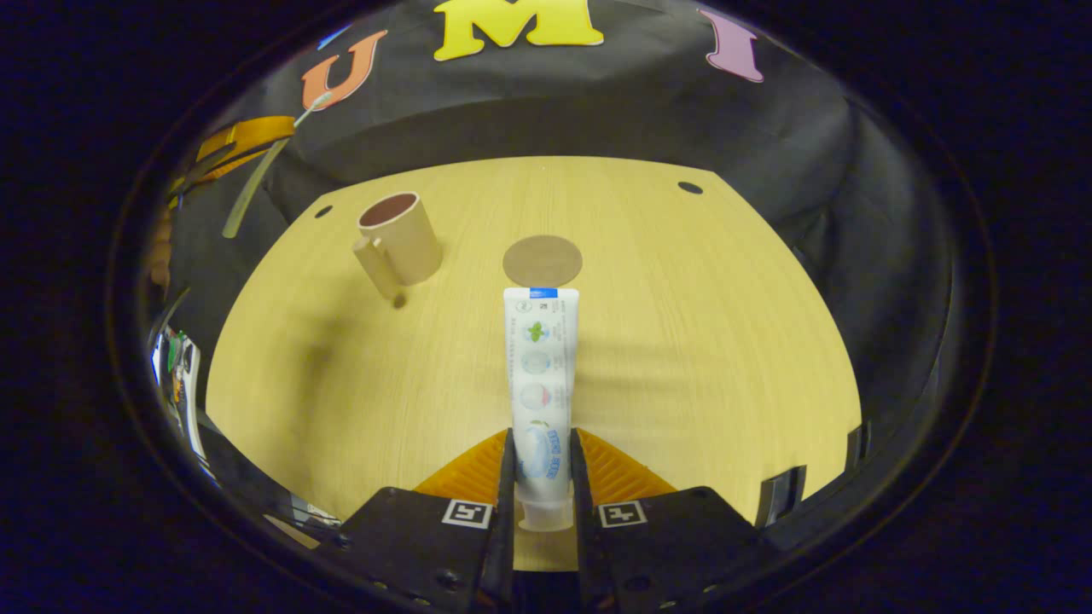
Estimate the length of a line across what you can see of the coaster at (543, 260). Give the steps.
Actual span ≈ 9.5 cm
Opposite edges: (502, 260), (583, 260)
Span in pixels = 583 - 502 = 81 px
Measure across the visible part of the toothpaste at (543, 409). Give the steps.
Actual span ≈ 2.7 cm
Opposite edges: (511, 409), (571, 409)
Span in pixels = 571 - 511 = 60 px
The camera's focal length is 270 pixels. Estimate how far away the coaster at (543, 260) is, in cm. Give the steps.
Distance = focal length · actual span / span in pixels = 270 · 9.5 / 81 = 31.7 cm
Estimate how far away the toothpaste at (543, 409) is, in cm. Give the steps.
Distance = focal length · actual span / span in pixels = 270 · 2.7 / 60 = 12.2 cm
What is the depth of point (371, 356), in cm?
23.8
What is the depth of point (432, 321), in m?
0.264
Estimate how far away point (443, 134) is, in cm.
46.3
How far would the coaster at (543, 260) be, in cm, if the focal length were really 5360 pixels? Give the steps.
Distance = focal length · actual span / span in pixels = 5360 · 9.5 / 81 = 628.6 cm
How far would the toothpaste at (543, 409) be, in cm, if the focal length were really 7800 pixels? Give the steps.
Distance = focal length · actual span / span in pixels = 7800 · 2.7 / 60 = 351.0 cm
